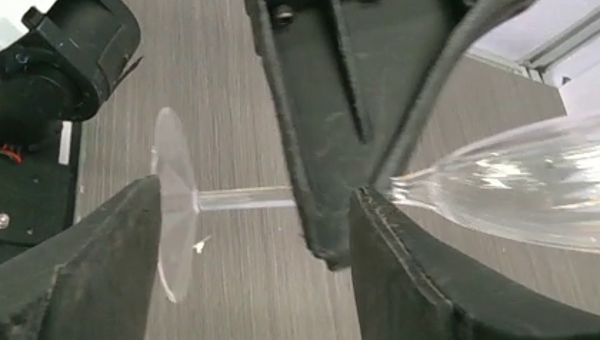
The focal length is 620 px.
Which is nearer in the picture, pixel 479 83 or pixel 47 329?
pixel 47 329

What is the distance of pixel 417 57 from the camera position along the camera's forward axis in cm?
18.5

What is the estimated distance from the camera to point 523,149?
0.186 metres

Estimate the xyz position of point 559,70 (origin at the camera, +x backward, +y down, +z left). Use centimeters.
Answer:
(-98.6, -15.8, -40.6)

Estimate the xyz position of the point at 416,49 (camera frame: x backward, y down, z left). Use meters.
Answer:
(-0.185, -0.036, -0.035)

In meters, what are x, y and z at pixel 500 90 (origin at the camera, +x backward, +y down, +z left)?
(-0.870, -0.112, -0.277)

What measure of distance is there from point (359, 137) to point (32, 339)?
0.126 metres

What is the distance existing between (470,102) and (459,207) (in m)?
0.658

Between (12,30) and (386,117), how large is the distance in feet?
0.825

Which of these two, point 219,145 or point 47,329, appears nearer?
point 47,329

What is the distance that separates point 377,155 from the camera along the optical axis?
182 millimetres

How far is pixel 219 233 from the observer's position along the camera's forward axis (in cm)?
52.3

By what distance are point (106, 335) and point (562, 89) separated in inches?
39.40

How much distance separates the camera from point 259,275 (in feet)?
1.730

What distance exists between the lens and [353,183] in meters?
0.181

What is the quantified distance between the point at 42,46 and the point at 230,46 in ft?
0.973

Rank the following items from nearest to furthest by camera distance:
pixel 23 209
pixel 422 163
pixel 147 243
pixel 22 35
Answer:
pixel 147 243, pixel 22 35, pixel 23 209, pixel 422 163

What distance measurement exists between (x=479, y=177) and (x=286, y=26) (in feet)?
0.239

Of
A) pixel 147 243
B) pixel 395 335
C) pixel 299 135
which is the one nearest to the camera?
pixel 395 335

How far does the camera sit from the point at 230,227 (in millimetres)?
532

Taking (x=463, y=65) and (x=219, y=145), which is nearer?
(x=219, y=145)

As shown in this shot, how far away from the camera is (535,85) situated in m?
0.928

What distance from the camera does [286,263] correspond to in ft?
1.798
